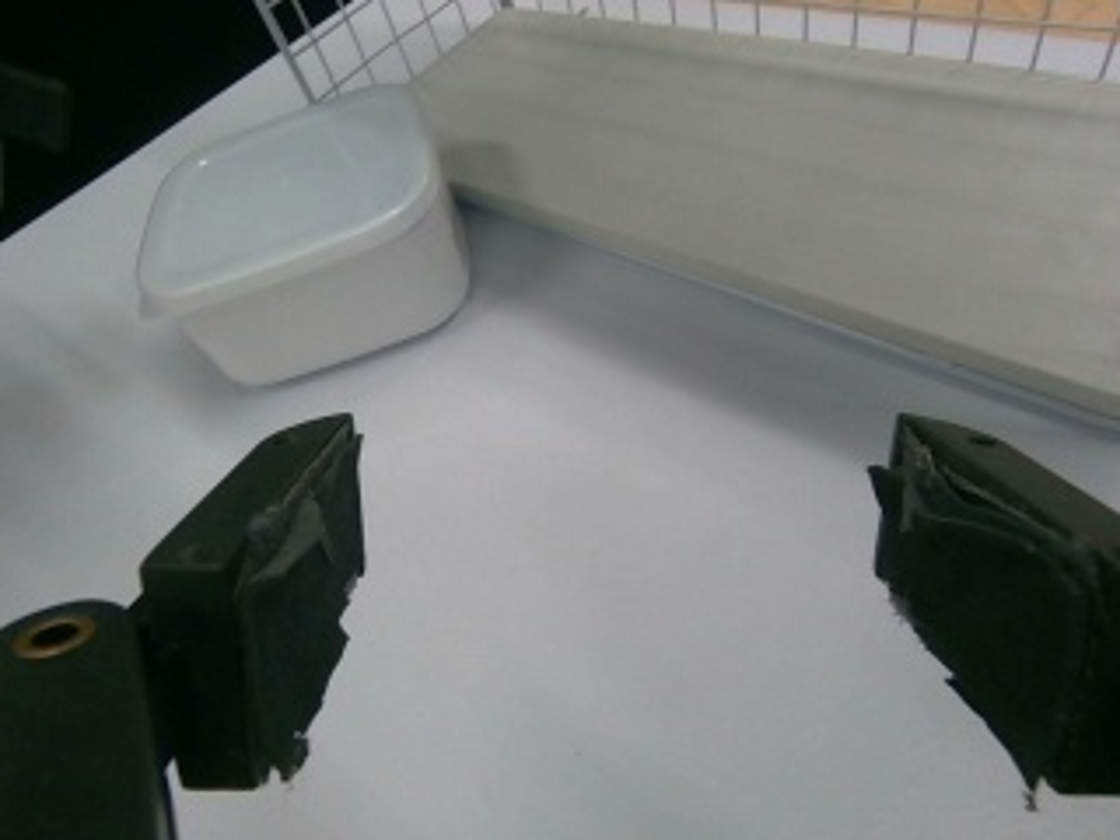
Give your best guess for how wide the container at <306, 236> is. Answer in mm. approximately 122 mm
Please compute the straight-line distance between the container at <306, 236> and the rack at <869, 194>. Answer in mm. approximately 212 mm
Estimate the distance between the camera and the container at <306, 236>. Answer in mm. approximately 277 mm
